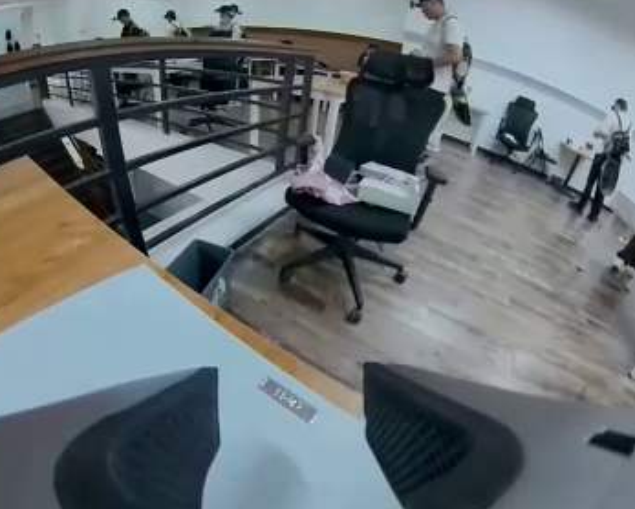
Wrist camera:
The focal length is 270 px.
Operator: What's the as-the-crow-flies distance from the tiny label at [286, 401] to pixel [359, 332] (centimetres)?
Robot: 107.0
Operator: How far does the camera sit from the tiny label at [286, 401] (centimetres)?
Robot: 15.4
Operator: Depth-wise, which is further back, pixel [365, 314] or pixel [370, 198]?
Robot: pixel [365, 314]
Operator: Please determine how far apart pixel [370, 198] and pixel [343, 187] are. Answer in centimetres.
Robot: 13.5
